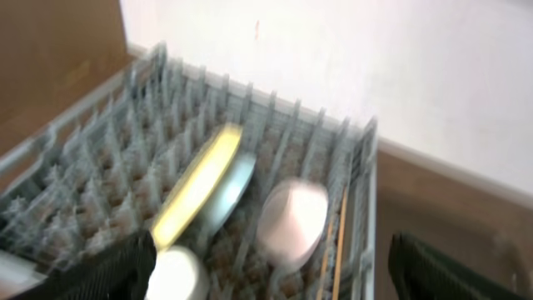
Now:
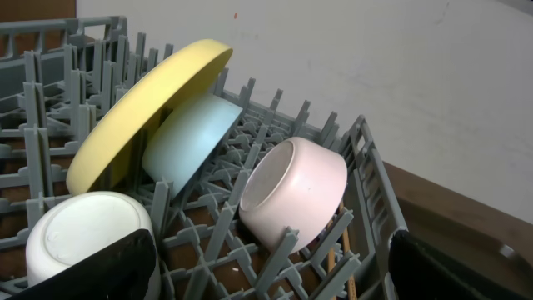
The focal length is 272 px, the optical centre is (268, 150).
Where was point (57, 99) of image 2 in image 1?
[130, 138]
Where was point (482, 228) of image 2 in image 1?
[487, 212]
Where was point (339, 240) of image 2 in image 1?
[337, 238]
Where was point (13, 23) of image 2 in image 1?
[96, 97]
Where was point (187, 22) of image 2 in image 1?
[215, 37]
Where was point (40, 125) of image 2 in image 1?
[128, 177]
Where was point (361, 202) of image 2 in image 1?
[355, 208]
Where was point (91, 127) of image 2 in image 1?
[158, 180]
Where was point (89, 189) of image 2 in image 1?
[167, 246]
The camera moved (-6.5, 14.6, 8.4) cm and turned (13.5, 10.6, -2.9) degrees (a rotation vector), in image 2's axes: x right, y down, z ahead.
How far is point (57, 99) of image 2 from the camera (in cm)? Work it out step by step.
Match in image 1: (130, 138)
Lens distortion: small
Corrected for the turn = (130, 138) rotated by (-13.5, -10.6, 2.9) degrees = (55, 196)
Disparity in y = 196 - 99 = 97 px
Pixels from centre = 196 - 150 = 46 px
Depth = (focal length · move down - pixels from centre · move ahead) / disparity = (272 · 14.6 - 46 · 8.4) / 97 = (3971.2 - 386.4) / 97 = 3584.8 / 97 = 37.0 cm
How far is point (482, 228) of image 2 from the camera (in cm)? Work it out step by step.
Match in image 1: (487, 212)
Lens distortion: small
Corrected for the turn = (487, 212) rotated by (-13.5, -10.6, 2.9) degrees = (423, 282)
Disparity in x = 423 - 482 = -59 px
Pixels from centre = 423 - 268 = 155 px
Depth = (focal length · move right - pixels from centre · move ahead) / disparity = (272 · (-6.5) - 155 · 8.4) / (-59) = (-1768 - 1302) / (-59) = -3070 / (-59) = 52.0 cm
